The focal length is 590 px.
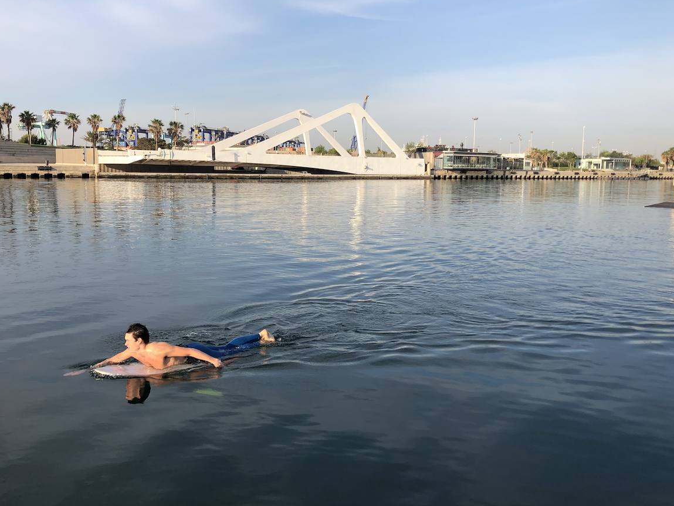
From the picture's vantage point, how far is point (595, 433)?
7.22m

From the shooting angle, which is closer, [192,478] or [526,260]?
[192,478]

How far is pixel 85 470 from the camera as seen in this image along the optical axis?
6.11 metres

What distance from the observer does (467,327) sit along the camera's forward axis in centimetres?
1186

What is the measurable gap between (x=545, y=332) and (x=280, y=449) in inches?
268

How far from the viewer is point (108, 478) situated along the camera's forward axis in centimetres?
598

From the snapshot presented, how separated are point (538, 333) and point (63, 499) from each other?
347 inches

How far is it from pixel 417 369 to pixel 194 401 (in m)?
3.55

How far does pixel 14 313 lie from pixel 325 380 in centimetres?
765

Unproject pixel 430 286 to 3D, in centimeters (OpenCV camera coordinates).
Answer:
(248, 90, 1567)

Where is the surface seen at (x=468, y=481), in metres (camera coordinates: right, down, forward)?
(1.35, 2.34, 6.06)

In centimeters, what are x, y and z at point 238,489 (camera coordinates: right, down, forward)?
(-98, 236, 582)

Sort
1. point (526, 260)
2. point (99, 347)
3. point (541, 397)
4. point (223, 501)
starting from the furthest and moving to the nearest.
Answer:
point (526, 260) > point (99, 347) > point (541, 397) > point (223, 501)

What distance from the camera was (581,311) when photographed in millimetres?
13146

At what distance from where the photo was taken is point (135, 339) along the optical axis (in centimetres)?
856

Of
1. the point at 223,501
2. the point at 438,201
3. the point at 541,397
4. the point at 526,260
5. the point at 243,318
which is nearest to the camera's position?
the point at 223,501

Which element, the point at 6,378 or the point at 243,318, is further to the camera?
the point at 243,318

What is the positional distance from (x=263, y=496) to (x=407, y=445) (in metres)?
1.91

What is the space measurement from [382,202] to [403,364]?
4412cm

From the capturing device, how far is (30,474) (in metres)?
5.99

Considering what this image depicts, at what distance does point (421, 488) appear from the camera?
5.92 meters

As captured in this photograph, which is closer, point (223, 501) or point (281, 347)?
point (223, 501)

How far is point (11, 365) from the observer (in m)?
9.27
